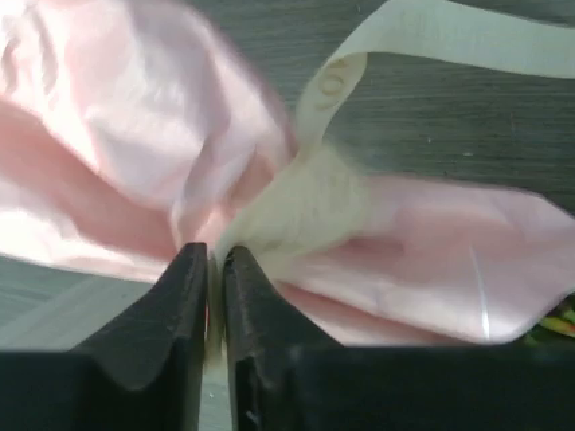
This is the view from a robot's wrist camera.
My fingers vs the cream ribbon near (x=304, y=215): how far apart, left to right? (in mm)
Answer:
About 24 millimetres right, I think.
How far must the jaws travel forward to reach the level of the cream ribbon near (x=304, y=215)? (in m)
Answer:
Around 0.011 metres forward.
